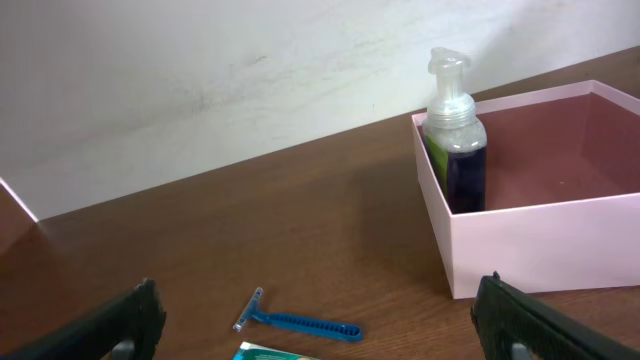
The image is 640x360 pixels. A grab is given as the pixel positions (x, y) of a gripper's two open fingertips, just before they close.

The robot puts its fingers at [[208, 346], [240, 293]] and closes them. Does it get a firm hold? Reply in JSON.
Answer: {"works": false, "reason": "misses"}

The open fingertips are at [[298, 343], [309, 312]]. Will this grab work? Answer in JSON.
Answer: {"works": true}

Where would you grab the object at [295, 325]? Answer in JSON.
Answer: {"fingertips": [[292, 349], [308, 306]]}

